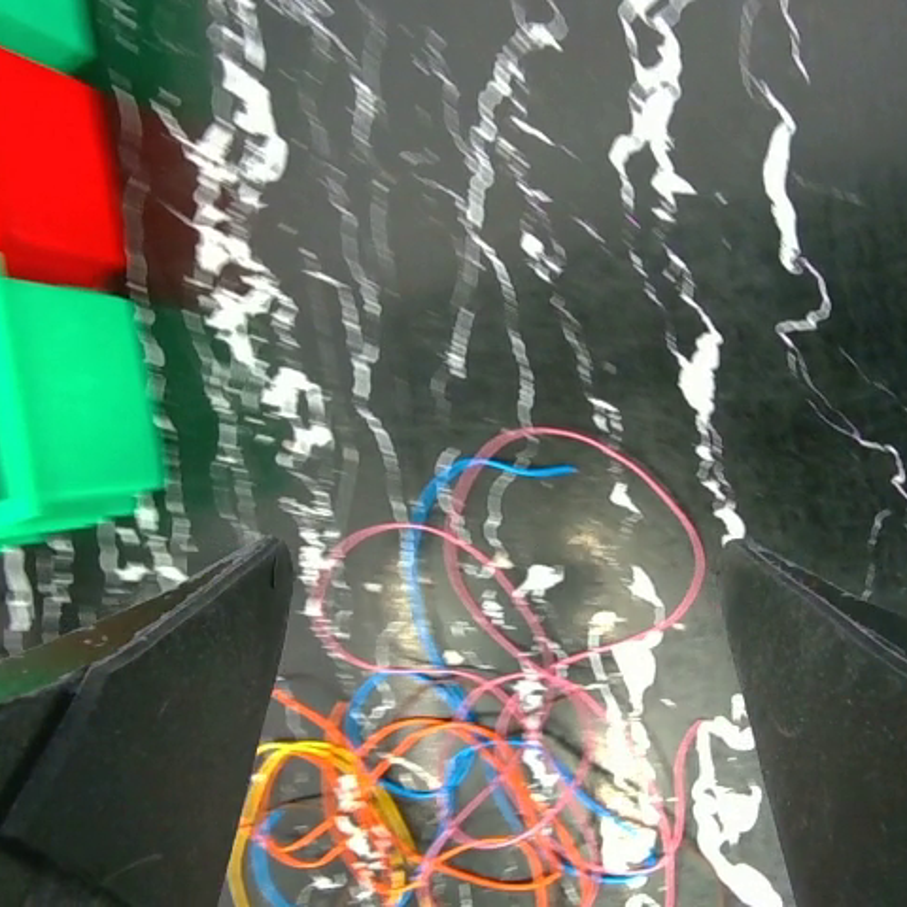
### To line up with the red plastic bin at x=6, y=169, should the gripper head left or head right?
left

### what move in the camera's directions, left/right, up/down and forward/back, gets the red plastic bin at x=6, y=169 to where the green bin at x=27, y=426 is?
right: 23 mm, down: 120 mm and back: 19 mm

